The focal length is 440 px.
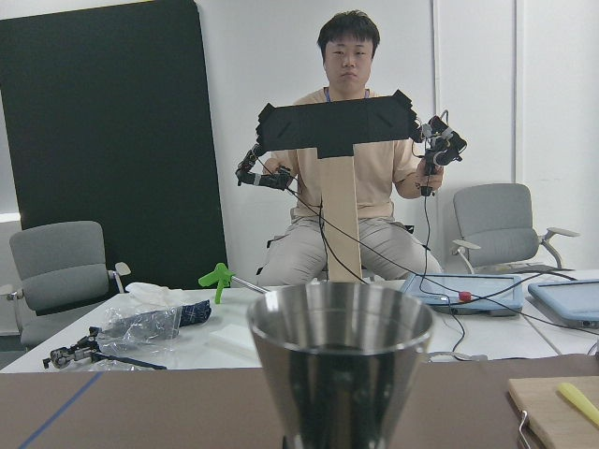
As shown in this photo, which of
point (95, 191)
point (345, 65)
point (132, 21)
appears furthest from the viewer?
point (95, 191)

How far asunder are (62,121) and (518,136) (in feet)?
8.330

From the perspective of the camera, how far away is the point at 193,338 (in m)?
1.058

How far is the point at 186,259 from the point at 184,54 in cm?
114.5

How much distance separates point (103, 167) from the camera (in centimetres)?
249.1

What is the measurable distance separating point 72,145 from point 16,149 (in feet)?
1.121

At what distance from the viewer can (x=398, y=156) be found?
1633mm

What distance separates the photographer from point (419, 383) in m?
0.598

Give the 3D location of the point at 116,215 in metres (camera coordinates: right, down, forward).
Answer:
(-1.070, -0.066, 2.539)

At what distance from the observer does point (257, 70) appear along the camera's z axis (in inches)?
94.23

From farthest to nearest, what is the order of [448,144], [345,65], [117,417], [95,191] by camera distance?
[95,191] → [345,65] → [448,144] → [117,417]

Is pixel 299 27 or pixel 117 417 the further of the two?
pixel 299 27

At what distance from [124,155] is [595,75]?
2.594 m

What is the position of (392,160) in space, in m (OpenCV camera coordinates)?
(0.351, -0.252, 1.650)

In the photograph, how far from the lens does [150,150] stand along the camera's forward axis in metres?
2.456

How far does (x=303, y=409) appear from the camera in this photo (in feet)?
0.831

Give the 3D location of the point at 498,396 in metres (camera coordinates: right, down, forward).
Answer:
(0.252, 0.215, 0.552)

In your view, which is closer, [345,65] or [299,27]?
[345,65]

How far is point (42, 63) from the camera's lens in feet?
7.877

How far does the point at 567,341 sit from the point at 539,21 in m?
2.029

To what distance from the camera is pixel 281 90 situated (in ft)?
7.898

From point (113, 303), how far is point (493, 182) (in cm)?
205.5

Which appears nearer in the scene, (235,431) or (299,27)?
(235,431)
